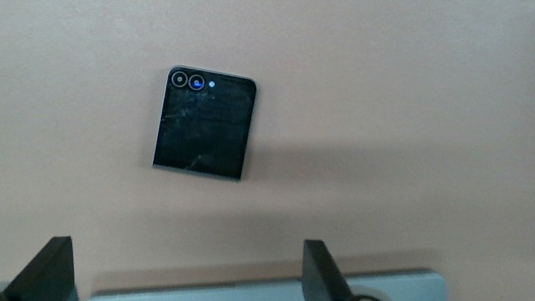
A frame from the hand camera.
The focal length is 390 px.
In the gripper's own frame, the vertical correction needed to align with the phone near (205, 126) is 0.03 m up.
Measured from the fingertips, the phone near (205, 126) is 0.15 m away.
